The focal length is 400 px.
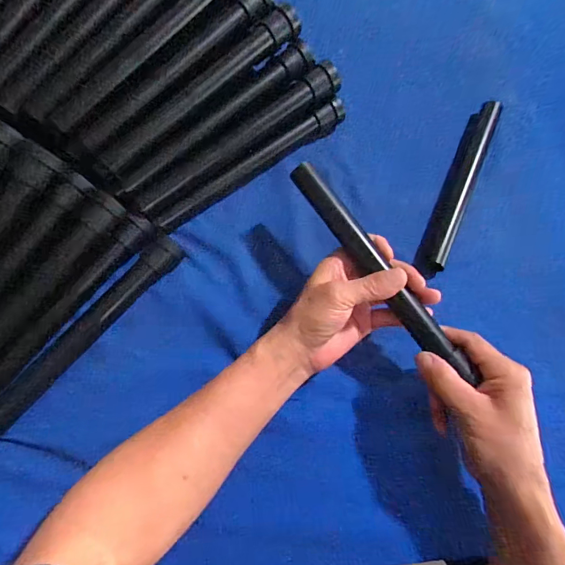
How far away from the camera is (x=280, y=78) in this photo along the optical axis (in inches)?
16.20

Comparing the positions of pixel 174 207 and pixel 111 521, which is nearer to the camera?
pixel 111 521

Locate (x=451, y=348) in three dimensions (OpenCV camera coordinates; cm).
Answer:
(14.4, 5.6, 33.8)

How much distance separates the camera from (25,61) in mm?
384

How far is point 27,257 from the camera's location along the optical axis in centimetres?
36.4

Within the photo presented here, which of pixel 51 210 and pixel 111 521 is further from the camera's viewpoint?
pixel 51 210

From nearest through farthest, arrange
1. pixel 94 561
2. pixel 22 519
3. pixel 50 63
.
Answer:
1. pixel 94 561
2. pixel 22 519
3. pixel 50 63

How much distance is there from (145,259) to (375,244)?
0.223 m

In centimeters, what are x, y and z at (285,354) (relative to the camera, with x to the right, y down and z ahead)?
(0.3, 6.3, 34.7)

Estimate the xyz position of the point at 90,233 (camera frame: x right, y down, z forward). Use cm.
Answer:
(-18.2, -4.7, 37.8)

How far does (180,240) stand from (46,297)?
0.133m

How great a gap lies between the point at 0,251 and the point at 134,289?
0.117m

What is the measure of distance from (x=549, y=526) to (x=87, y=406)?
392mm

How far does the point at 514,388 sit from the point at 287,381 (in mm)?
183

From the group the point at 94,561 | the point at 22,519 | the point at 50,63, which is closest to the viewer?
the point at 94,561

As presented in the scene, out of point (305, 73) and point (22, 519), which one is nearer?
point (22, 519)

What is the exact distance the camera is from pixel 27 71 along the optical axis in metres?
0.380

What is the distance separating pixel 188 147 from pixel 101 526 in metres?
0.332

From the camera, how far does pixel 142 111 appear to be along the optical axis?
1.292 feet

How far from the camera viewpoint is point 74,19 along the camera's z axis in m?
0.392

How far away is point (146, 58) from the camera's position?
0.394m

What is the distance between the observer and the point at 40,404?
36.3 centimetres

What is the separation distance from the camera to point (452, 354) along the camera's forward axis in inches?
13.31
